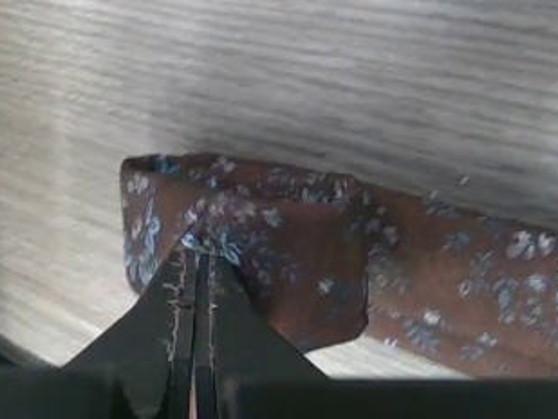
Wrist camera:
A string stretched from pixel x=260, y=365 to pixel x=174, y=214 would measure 0.074 m.
Pixel x=60, y=129 is at a depth of 0.227 m.
distance from pixel x=73, y=44 to pixel x=275, y=2 is roughly 0.074 m
From the lens, pixel x=490, y=139 is about 0.156 m away.
Of pixel x=73, y=44 and pixel x=275, y=2, the one with the larger depth is pixel x=73, y=44.
Relative to the camera, pixel x=96, y=165 sits at a depth of 0.224 m.
The distance of pixel x=60, y=129 from pixel x=490, y=139 is about 0.137 m.
Pixel x=260, y=365 sits 0.088 m from the camera.
